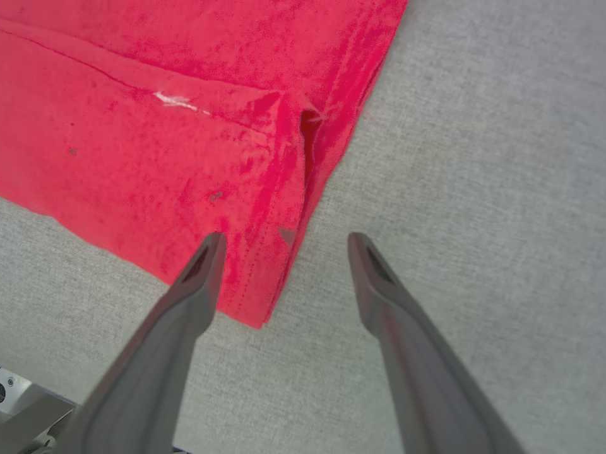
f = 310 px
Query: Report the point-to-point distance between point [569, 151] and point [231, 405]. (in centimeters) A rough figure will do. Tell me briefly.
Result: The real-world distance between point [569, 151] and point [231, 405] is approximately 21 centimeters.
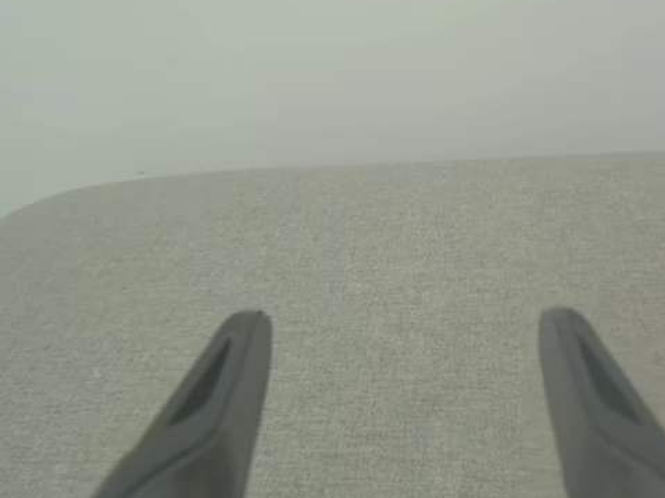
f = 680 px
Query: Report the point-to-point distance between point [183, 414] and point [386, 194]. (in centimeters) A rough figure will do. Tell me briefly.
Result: The real-world distance between point [183, 414] and point [386, 194] is approximately 37 centimeters.
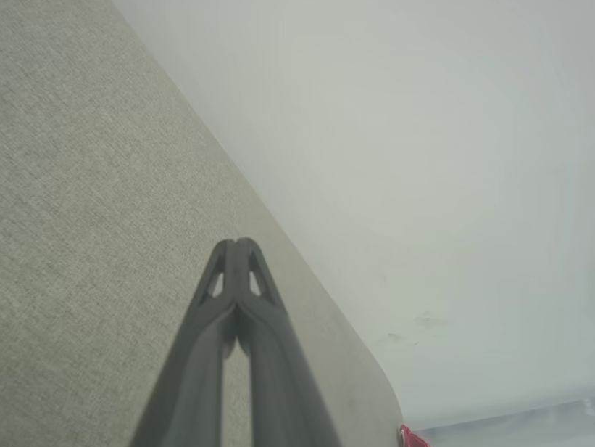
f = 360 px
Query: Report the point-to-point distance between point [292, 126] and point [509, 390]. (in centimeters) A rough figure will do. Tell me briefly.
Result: The real-world distance between point [292, 126] and point [509, 390] is approximately 98 centimeters.
